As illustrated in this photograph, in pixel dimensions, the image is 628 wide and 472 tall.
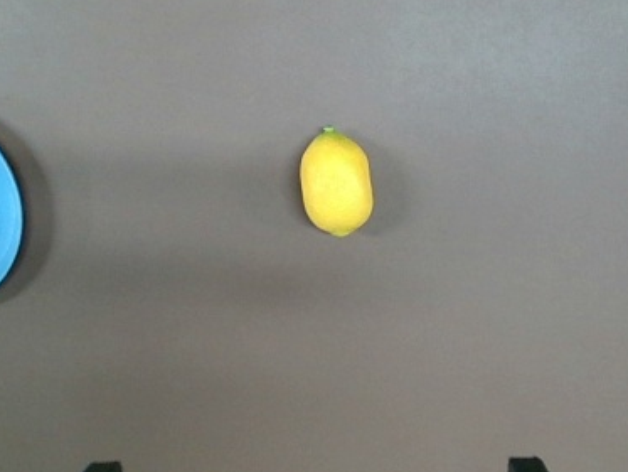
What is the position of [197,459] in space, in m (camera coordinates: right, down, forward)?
(-0.116, 0.225, 0.669)

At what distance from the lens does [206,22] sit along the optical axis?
1.876 ft

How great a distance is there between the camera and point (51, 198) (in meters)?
0.621

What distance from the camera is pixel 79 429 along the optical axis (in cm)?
67.4

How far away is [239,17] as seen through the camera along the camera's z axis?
56.8cm

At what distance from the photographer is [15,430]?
2.237ft

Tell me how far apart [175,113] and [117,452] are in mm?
348

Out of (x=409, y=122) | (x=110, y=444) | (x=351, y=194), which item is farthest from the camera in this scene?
(x=110, y=444)

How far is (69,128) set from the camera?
23.83 inches

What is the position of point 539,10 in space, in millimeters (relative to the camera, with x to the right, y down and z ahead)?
(193, -192, 540)

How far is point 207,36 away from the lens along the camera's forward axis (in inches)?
22.61

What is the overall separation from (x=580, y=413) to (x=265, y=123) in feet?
1.341

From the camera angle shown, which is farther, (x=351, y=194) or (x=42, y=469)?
(x=42, y=469)

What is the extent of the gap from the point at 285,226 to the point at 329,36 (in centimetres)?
17.4

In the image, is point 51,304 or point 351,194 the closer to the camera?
point 351,194

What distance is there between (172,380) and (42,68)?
0.314 meters

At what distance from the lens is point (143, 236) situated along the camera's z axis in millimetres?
621

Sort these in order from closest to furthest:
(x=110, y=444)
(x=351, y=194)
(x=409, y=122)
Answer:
1. (x=351, y=194)
2. (x=409, y=122)
3. (x=110, y=444)

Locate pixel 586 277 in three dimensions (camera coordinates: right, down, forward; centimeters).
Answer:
(25.3, 3.8, 58.7)

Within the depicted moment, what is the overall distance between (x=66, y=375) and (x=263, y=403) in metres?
0.197

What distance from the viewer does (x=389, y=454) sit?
647 millimetres

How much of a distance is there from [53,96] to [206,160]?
0.486ft

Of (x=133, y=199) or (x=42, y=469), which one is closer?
(x=133, y=199)
